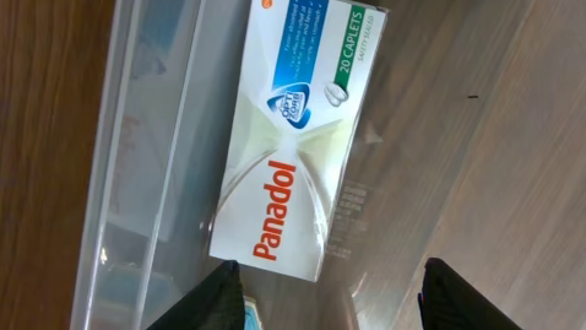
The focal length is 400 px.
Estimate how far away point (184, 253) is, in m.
0.211
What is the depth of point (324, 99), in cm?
15.7
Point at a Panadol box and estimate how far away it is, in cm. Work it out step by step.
Pixel: (314, 32)
Edges: (234, 116), (349, 145)
Apparent span = √((349 − 234)² + (145 − 116)²) = 119 px
Physical span ≈ 4.8 cm
Distance from the camera = focal length × physical span / apparent span = 400 × 4.8 / 119 = 16.1 cm
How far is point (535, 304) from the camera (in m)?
0.217
